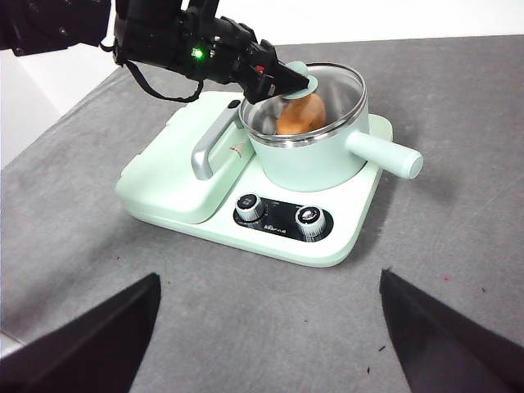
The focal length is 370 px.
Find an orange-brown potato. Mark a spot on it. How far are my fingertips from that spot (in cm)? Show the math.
Where the fingertips would meet: at (271, 283), depth ≈ 12.3 cm
Orange-brown potato: at (303, 116), depth ≈ 44.5 cm
Ahead = object depth − fingertip depth = 44.5 − 12.3 = 32.2 cm
Right of the fingertips ≈ 4.1 cm
Down from the fingertips ≈ -12.5 cm
Total distance = √(ahead² + right² + down²) = √(32.2² + 4.1² + (-12.5)²) = 34.8 cm
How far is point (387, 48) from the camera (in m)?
0.751
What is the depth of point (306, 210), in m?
0.431
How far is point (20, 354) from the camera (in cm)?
7.6
